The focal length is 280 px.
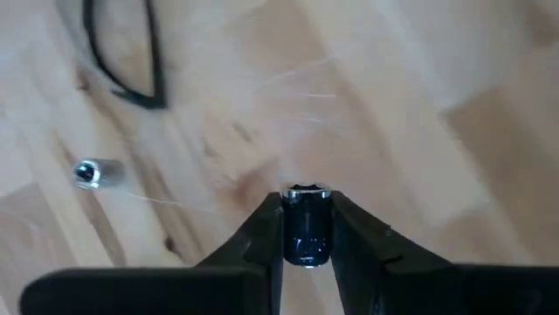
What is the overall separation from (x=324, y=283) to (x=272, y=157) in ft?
0.24

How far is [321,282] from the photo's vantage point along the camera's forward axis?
0.502 ft

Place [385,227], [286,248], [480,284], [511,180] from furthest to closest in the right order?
[511,180] > [286,248] > [385,227] > [480,284]

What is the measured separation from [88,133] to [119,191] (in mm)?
38

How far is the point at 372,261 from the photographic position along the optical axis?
6.5cm

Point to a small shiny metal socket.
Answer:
(306, 222)

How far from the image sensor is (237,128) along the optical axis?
16.1 centimetres

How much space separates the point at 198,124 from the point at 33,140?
0.10 m

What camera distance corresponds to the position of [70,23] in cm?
16.8

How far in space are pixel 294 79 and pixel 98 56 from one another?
0.12 meters

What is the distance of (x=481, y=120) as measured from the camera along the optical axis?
15.9 centimetres

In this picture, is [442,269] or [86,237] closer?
[442,269]

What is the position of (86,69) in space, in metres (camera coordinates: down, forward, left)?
(-0.051, 0.165, 0.113)

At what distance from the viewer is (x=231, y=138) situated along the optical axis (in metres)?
0.16

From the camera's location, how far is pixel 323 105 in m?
0.16

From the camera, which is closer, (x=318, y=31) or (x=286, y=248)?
(x=286, y=248)

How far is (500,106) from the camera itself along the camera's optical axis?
0.521 ft

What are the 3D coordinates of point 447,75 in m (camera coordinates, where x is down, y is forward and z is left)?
(-0.046, 0.161, -0.097)
